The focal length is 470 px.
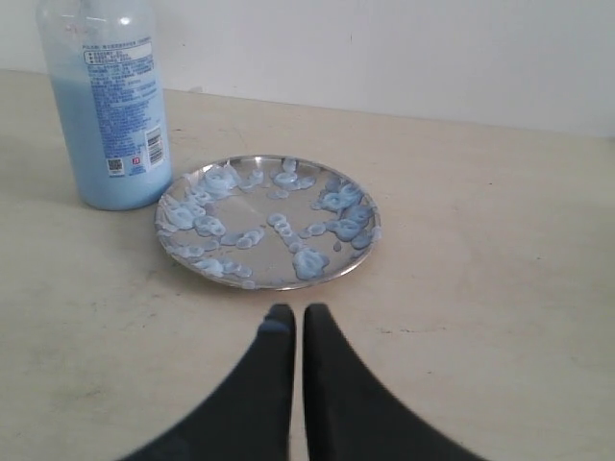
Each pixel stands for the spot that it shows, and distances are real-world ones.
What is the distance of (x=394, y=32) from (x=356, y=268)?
0.35 metres

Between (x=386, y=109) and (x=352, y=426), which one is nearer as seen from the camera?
(x=352, y=426)

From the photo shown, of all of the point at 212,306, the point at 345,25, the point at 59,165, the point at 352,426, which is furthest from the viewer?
the point at 345,25

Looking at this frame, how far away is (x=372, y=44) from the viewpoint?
618mm

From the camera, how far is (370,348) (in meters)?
0.33

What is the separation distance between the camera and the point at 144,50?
0.38m

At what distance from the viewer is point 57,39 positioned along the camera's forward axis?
0.36 meters

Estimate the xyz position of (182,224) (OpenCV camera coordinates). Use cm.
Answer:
(-11.1, 1.2, 42.5)

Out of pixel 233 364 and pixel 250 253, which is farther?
pixel 250 253

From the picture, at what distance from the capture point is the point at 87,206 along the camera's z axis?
1.459ft

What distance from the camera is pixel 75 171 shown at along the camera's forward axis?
432 mm

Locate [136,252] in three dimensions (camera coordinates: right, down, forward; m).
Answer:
(-0.141, 0.035, 0.397)

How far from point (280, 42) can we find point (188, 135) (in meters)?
0.18

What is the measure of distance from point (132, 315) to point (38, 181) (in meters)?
0.22

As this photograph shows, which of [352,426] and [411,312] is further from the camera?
[411,312]

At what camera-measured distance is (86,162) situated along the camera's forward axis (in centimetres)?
41.5

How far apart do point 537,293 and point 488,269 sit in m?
0.04

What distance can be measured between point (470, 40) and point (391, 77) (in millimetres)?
105

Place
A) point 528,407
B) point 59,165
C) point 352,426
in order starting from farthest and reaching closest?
1. point 59,165
2. point 528,407
3. point 352,426

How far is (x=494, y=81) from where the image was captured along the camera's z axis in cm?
62.5

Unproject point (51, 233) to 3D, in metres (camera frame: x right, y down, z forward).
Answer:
(-0.218, 0.020, 0.410)

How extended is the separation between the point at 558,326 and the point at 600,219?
0.18 meters

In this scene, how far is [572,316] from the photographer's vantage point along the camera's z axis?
367 mm
